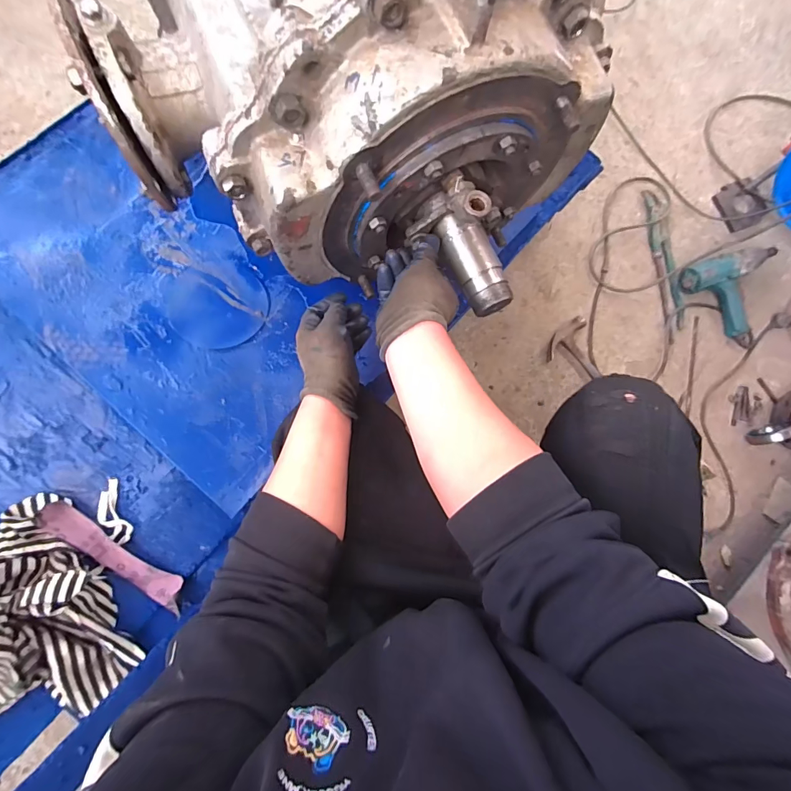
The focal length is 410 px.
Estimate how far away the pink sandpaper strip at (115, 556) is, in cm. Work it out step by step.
Edge pixels: (43, 508), (178, 594)
Real size ≈ 24.0 cm
Size in the image = √((178 - 43)² + (594 - 508)²) = 160 px
Depth = focal length · real size / size in the image = 410 · 24.0 / 160 = 61.5 cm
